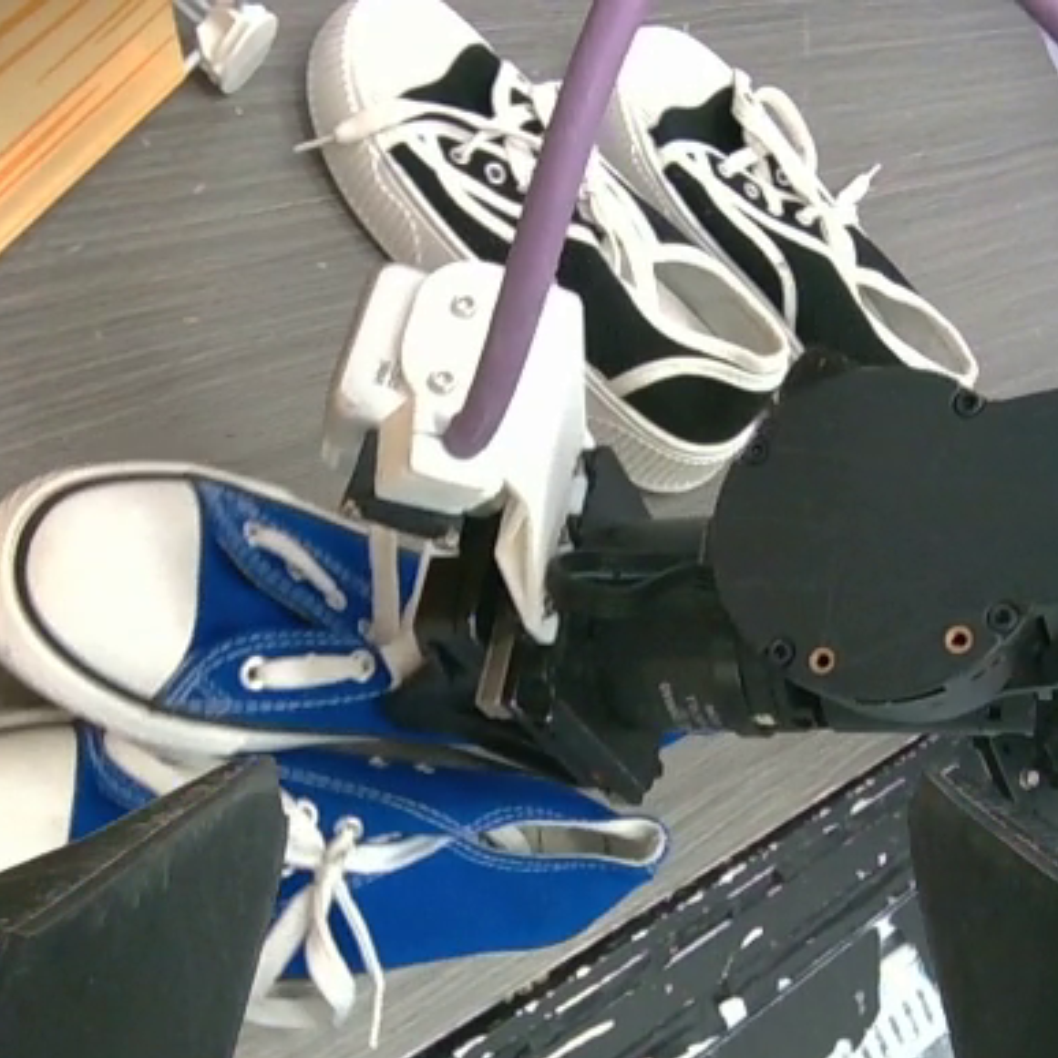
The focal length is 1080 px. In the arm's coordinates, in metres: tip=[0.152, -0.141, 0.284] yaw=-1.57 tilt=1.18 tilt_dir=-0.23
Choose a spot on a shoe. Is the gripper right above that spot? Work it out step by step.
Shoe: at (425, 121)
Where the gripper would land: (227, 865)
Offset right in the picture ≈ 0.041 m
Offset up in the picture ≈ 0.294 m
Picture right, in the arm's axes = (cos(yaw), sin(yaw)) = (cos(-1.57), sin(-1.57)) = (0.001, -1.000)
Picture up, in the arm's axes = (-sin(yaw), cos(yaw)) = (1.000, 0.001)
Move = offset right × picture right + offset up × picture up = 0.041 × (0.001, -1.000) + 0.294 × (1.000, 0.001) = (0.294, -0.041) m
New position = tip + move = (0.152, -0.141) + (0.294, -0.041) = (0.446, -0.182) m
Distance to move = √(0.294² + (-0.041)²) = 0.297 m
Lined up (within 0.02 m)? 0.297 ≥ 0.02, so no
